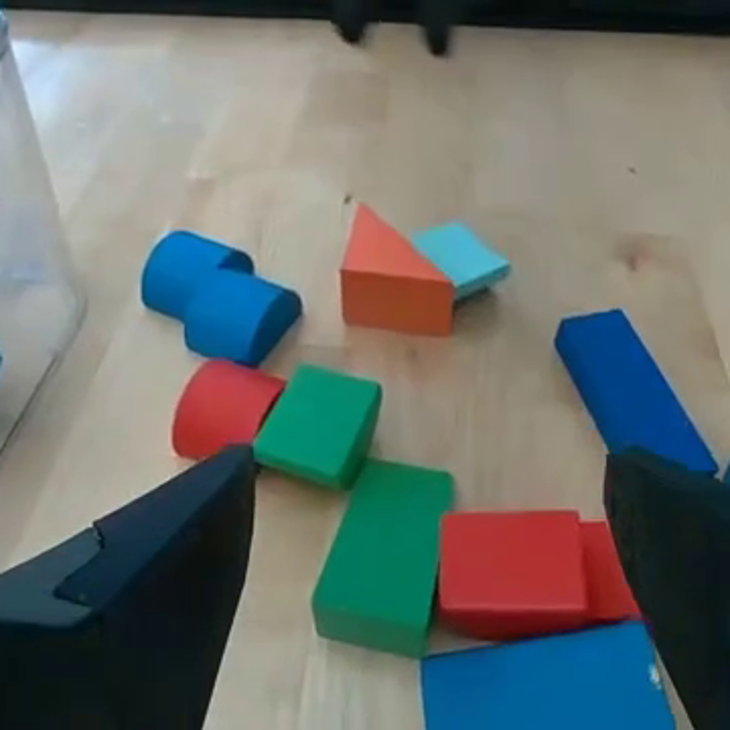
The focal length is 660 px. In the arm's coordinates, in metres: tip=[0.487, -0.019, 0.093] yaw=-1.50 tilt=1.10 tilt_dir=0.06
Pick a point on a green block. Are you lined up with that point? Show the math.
Green block: pixel (384, 552)
Going straight down, the gripper lands at: (403, 668)
Offset right in the image ≈ -0.005 m
Offset up in the image ≈ 0.026 m
Image right, in the arm's axes = (cos(yaw), sin(yaw)) = (cos(-1.50), sin(-1.50)) = (0.071, -0.997)
Image up, in the arm's axes = (-sin(yaw), cos(yaw)) = (0.997, 0.071)
Move = offset right × image right + offset up × image up = -0.005 × (0.071, -0.997) + 0.026 × (0.997, 0.071) = (0.026, 0.007) m
Target = tip + move = (0.487, -0.019) + (0.026, 0.007) = (0.513, -0.012) m
Length of the move = √(0.026² + 0.007²) = 0.027 m
Lined up (within 0.02 m)? 0.027 ≥ 0.02, so no
